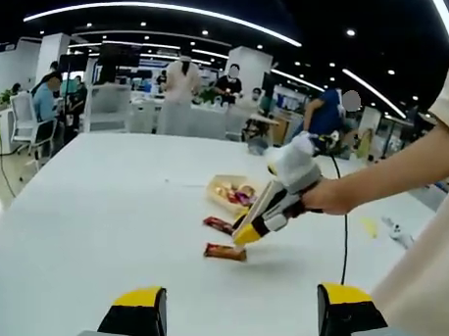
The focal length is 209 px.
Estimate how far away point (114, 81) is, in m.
1.698
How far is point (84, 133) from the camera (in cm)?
89.2
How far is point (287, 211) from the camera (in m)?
0.320
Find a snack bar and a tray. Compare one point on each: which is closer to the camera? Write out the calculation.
Snack bar: pixel (225, 253), depth ~ 39.2 cm
Tray: pixel (213, 185), depth ~ 61.4 cm
Depths: 39.2 < 61.4
Answer: snack bar
